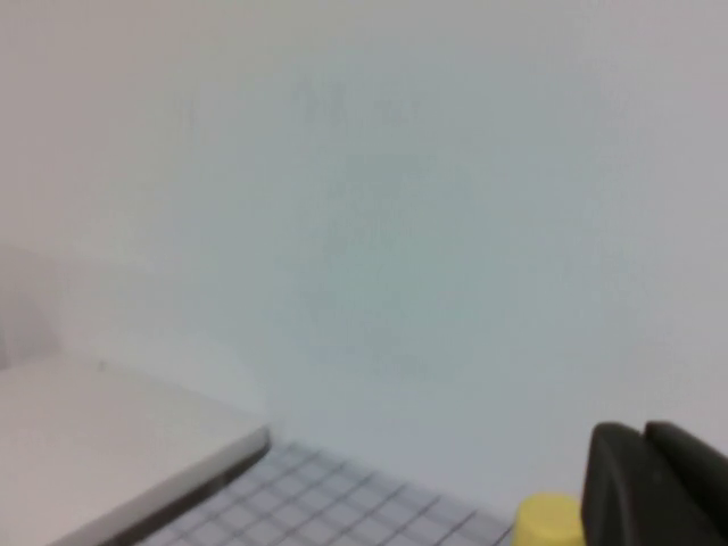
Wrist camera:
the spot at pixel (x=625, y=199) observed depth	486mm
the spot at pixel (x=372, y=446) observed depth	717mm
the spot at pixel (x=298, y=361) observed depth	753mm
